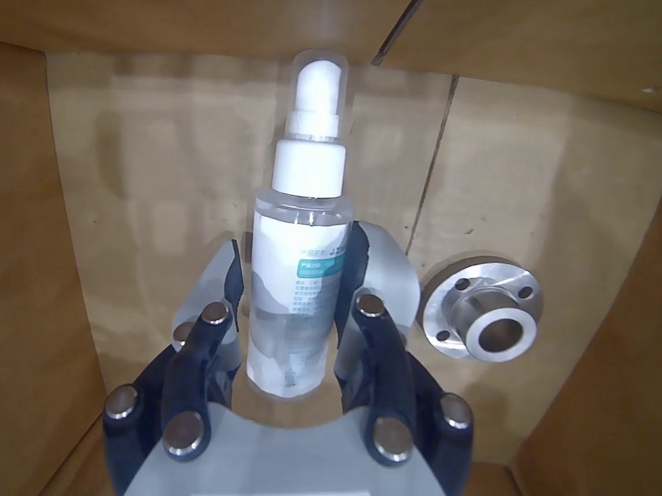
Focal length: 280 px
Does the round metal flange at pixel (485, 304) measure wider than 10 cm across? True or false?
Answer:
false
Given the spray bottle at pixel (303, 218) and the round metal flange at pixel (485, 304), return the one farther from the camera.
Answer:
round metal flange
Estimate the distance that separates the round metal flange at pixel (485, 304) and the spray bottle at pixel (303, 218). Give it in centimeters. Number only.
Answer:
9.0
